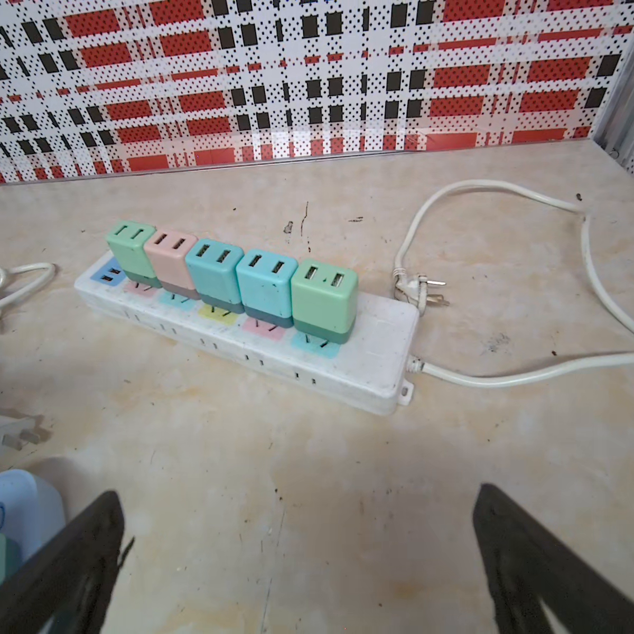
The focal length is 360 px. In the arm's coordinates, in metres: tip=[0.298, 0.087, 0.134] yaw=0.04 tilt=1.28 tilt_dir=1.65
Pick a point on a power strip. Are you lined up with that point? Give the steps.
Power strip: pixel (356, 373)
Spot straight below the gripper: (320, 608)
Offset right in the image ≈ 0.031 m
Offset up in the image ≈ 0.110 m
Image right, in the arm's axes = (cos(yaw), sin(yaw)) = (cos(0.04), sin(0.04)) = (0.999, 0.040)
Image up, in the arm's axes = (-sin(yaw), cos(yaw)) = (-0.040, 0.999)
Move = offset right * image right + offset up * image up = 0.031 * (0.999, 0.040) + 0.110 * (-0.040, 0.999) = (0.027, 0.111) m
Goal = tip + move = (0.298, 0.087) + (0.027, 0.111) = (0.325, 0.198) m
Length of the move = sqrt(0.027^2 + 0.111^2) = 0.114 m
Lined up (within 0.02 m)? 0.114 >= 0.02, so no
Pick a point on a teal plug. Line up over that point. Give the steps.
Teal plug: pixel (211, 260)
Spot straight below the gripper: (320, 608)
Offset right in the image ≈ -0.064 m
Offset up in the image ≈ 0.172 m
Image right, in the arm's axes = (cos(yaw), sin(yaw)) = (cos(0.04), sin(0.04)) = (0.999, 0.040)
Image up, in the arm's axes = (-sin(yaw), cos(yaw)) = (-0.040, 0.999)
Move = offset right * image right + offset up * image up = -0.064 * (0.999, 0.040) + 0.172 * (-0.040, 0.999) = (-0.071, 0.169) m
Goal = tip + move = (0.298, 0.087) + (-0.071, 0.169) = (0.227, 0.256) m
Length of the move = sqrt((-0.071)^2 + 0.169^2) = 0.183 m
Lined up before the move (within 0.02 m)? 0.183 >= 0.02, so no
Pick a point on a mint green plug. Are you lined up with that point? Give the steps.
Mint green plug: pixel (324, 285)
Spot straight below the gripper: (320, 608)
Offset right in the image ≈ 0.015 m
Offset up in the image ≈ 0.139 m
Image right, in the arm's axes = (cos(yaw), sin(yaw)) = (cos(0.04), sin(0.04)) = (0.999, 0.040)
Image up, in the arm's axes = (-sin(yaw), cos(yaw)) = (-0.040, 0.999)
Move = offset right * image right + offset up * image up = 0.015 * (0.999, 0.040) + 0.139 * (-0.040, 0.999) = (0.009, 0.139) m
Goal = tip + move = (0.298, 0.087) + (0.009, 0.139) = (0.307, 0.226) m
Length of the move = sqrt(0.009^2 + 0.139^2) = 0.139 m
Lined up (within 0.02 m)? 0.139 >= 0.02, so no
